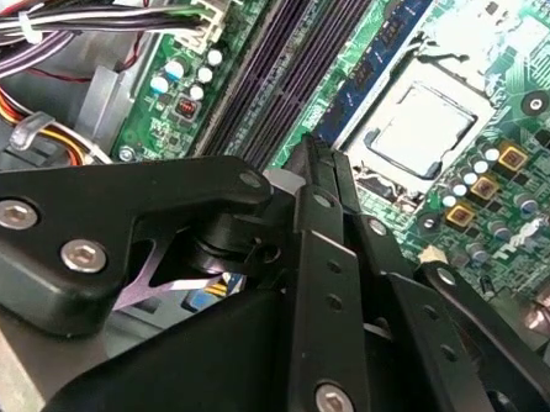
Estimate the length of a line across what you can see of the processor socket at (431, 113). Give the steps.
Actual span: about 5.4 cm
Opposite edges: (382, 176), (458, 79)
Apparent span = sqrt((458 - 382)^2 + (176 - 79)^2) = 123 px
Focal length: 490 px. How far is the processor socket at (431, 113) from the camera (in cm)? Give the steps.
Distance = focal length * actual span / apparent span = 490 * 5.4 / 123 = 21.5 cm
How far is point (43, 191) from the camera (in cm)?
8.2
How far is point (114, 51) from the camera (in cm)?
22.7
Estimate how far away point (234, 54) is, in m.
0.207
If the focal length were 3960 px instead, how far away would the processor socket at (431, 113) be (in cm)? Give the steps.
Distance = focal length * actual span / apparent span = 3960 * 5.4 / 123 = 173.9 cm
